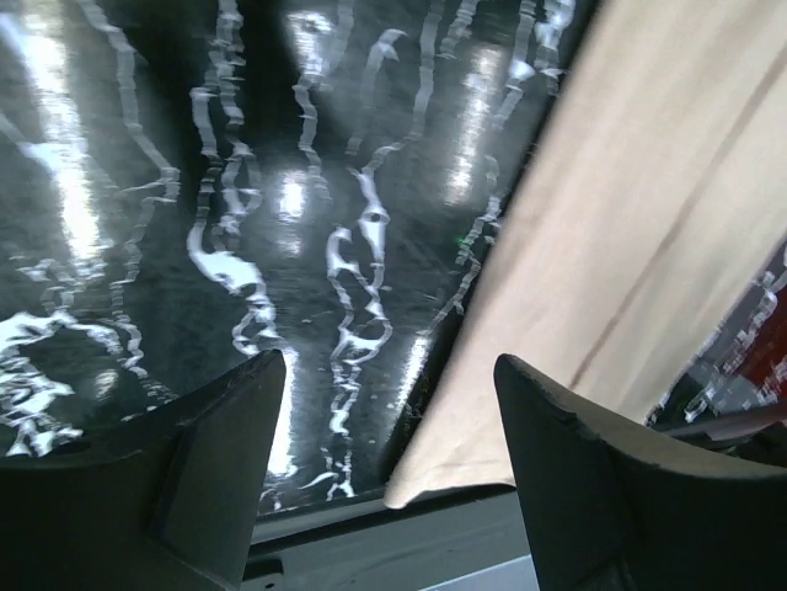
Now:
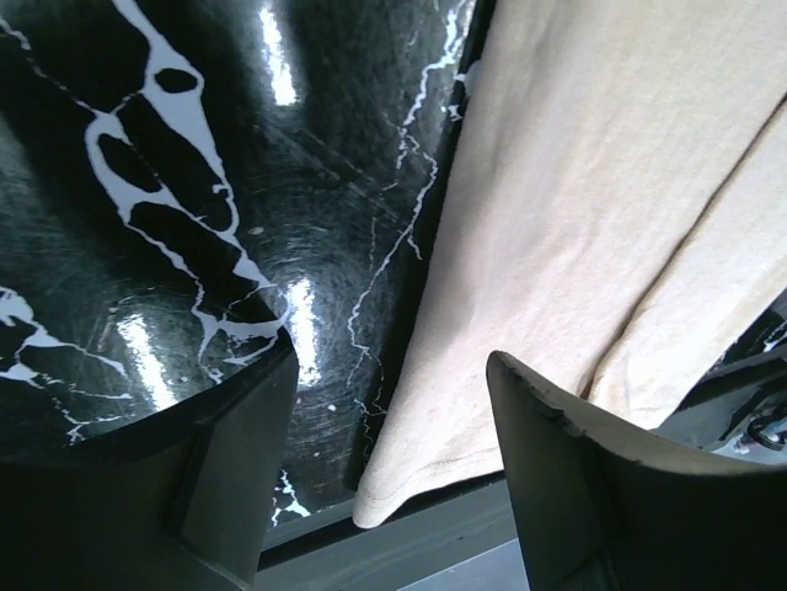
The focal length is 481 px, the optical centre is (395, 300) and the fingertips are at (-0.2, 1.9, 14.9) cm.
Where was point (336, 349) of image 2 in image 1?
[404, 363]
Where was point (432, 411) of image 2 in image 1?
[452, 416]
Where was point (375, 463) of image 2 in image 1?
[409, 452]
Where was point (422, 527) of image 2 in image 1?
[422, 532]
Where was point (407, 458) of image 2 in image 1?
[431, 452]
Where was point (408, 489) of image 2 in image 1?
[425, 482]
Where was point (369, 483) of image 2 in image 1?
[403, 467]
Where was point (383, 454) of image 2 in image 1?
[416, 445]
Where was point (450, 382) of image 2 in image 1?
[467, 396]
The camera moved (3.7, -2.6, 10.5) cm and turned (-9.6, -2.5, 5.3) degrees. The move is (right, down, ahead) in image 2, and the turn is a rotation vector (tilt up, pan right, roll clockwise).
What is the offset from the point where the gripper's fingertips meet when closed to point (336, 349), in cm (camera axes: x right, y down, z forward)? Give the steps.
Match in image 1: (404, 363)
Lens distortion: small
With the camera's turn undone = (404, 363) rotated by (9.6, 2.5, -5.3) degrees = (427, 280)
Disparity in x = 427 - 336 = 91 px
Pixels from centre = 427 - 395 = 32 px
Depth = (focal length × move right - pixels from centre × move ahead) / disparity = (481 × 3.7 - 32 × 10.5) / 91 = (1779.7 - 336) / 91 = 1443.7 / 91 = 15.9 cm
Right of the camera = (x - centre x) × depth / focal length = (336 - 395) × 15.9 / 481 = -2.0 cm
Down from the camera = (y - centre y) × depth / focal length = (349 - 300) × 15.9 / 481 = 1.6 cm
Offset = (right, down, depth) - fingertips = (-2.0, 1.6, 15.9) - (-0.2, 1.9, 14.9) = (-1.8, -0.3, 1.0) cm
Between the fingers? maybe
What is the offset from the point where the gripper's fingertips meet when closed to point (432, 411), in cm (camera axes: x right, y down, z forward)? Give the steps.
Match in image 1: (452, 416)
Lens distortion: small
With the camera's turn undone = (452, 416) rotated by (9.6, 2.5, -5.3) degrees = (478, 327)
Disparity in y = 327 - 411 = -84 px
Pixels from centre = 327 - 300 = 27 px
Depth = (focal length × move down - pixels from centre × move ahead) / disparity = (481 × (-2.6) - 27 × 10.5) / (-84) = (-1250.6 - 283.5) / (-84) = -1534.1 / (-84) = 18.3 cm
Right of the camera = (x - centre x) × depth / focal length = (432 - 395) × 18.3 / 481 = 1.4 cm
Down from the camera = (y - centre y) × depth / focal length = (411 - 300) × 18.3 / 481 = 4.2 cm
Offset = (right, down, depth) - fingertips = (1.4, 4.2, 18.3) - (-0.2, 1.9, 14.9) = (1.6, 2.3, 3.4) cm
Between the fingers? no
